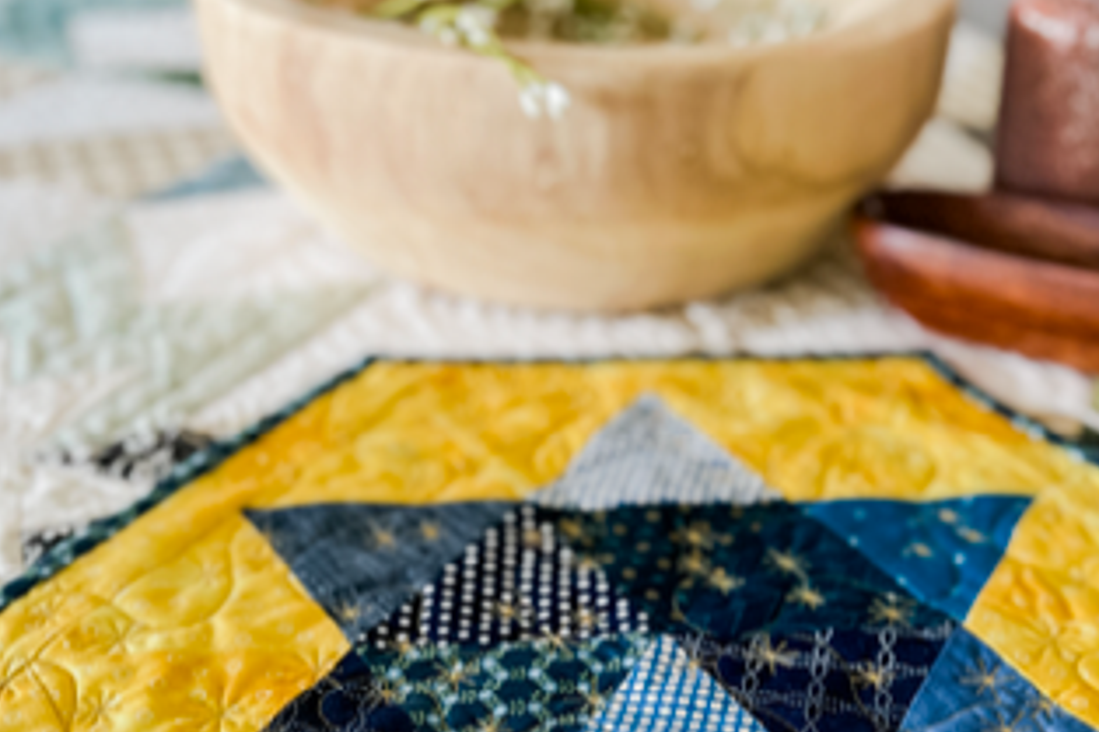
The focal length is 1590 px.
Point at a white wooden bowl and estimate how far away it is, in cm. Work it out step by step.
Location: (628, 124)
Edges: (215, 89), (936, 89)
Apparent span = 936 - 215 = 721 px
Physical span: about 25.0 cm
Depth = focal length * physical span / apparent span = 1590 * 25.0 / 721 = 55.1 cm
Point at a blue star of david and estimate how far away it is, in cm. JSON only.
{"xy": [656, 695], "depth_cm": 44.3}
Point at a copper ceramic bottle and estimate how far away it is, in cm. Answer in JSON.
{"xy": [1083, 78], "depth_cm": 59.3}
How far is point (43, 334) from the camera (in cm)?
59.0
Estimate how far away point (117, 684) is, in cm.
44.0
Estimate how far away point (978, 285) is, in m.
0.58
